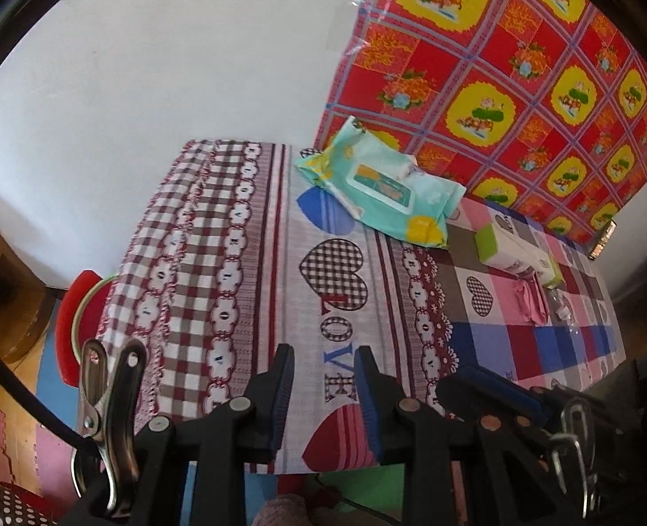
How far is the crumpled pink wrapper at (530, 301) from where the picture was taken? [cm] 31.9 cm
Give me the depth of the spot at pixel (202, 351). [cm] 20.1 cm
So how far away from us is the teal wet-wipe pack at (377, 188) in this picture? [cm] 33.6 cm
